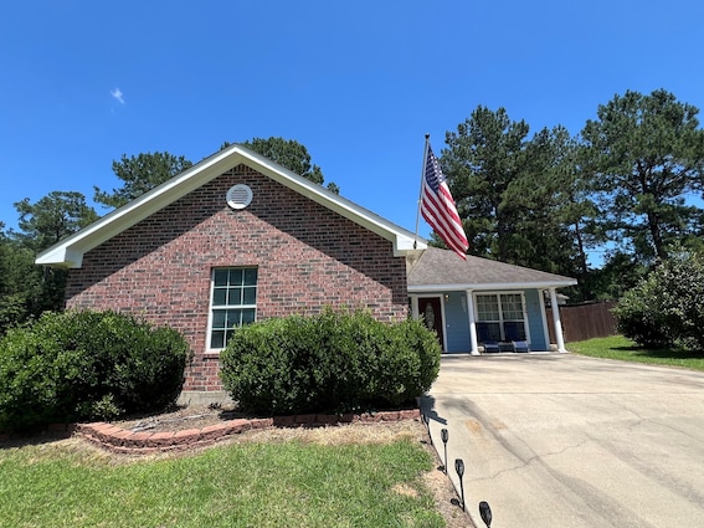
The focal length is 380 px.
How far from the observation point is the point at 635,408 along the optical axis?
19.4ft

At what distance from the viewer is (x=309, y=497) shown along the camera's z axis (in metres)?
3.60

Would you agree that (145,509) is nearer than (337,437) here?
Yes

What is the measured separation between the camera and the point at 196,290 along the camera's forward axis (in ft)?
25.7

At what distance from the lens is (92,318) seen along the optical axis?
21.1 ft

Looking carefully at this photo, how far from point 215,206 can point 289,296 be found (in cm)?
263

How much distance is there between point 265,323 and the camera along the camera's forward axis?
6280mm

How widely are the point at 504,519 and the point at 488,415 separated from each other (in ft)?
8.85

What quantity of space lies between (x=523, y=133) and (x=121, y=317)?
107ft

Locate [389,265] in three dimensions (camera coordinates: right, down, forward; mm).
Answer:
(761, 18, 7514)

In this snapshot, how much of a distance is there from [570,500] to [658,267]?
1375cm

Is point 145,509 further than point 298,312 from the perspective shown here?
No

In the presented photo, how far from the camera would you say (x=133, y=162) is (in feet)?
104

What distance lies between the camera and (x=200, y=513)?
3.44 meters

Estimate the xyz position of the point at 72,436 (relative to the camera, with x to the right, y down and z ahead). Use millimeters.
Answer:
(-4175, 2582, 5908)

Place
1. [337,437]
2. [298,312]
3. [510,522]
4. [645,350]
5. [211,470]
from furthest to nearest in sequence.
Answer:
1. [645,350]
2. [298,312]
3. [337,437]
4. [211,470]
5. [510,522]

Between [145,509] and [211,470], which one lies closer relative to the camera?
[145,509]

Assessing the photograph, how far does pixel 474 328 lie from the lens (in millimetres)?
14539

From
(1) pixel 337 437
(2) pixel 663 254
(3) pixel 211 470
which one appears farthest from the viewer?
(2) pixel 663 254

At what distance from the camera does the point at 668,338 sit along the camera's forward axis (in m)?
13.5

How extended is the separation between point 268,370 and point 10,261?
44.1m

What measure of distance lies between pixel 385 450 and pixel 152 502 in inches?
96.8

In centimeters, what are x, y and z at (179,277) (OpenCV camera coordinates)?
(-352, 27, 790)
